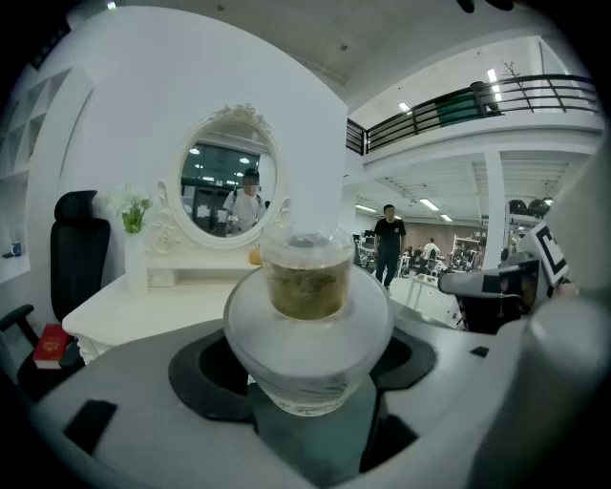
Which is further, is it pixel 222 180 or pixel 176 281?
pixel 222 180

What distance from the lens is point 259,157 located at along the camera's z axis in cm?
65.7

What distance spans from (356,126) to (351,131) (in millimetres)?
237

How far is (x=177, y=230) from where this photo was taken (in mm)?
489

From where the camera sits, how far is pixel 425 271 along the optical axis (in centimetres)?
432.7

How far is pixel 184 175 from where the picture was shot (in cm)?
49.9

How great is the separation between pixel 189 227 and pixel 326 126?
985 millimetres

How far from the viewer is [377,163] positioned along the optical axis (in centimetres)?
254.1

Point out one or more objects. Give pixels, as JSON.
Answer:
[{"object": "small bottle", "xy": [308, 286]}]

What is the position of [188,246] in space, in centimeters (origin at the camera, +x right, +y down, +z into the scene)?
(-50.8, 1.1, 52.4)

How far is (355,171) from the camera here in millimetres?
2806

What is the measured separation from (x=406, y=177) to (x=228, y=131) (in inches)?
145.17

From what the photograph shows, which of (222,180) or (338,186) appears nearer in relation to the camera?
(222,180)

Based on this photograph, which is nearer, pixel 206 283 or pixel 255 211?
pixel 206 283

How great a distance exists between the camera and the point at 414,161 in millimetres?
1918

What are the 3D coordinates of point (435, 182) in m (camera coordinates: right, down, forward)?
(3.152, -1.499, 2.649)

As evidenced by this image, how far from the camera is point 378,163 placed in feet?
8.280

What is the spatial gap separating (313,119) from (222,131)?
1.803ft
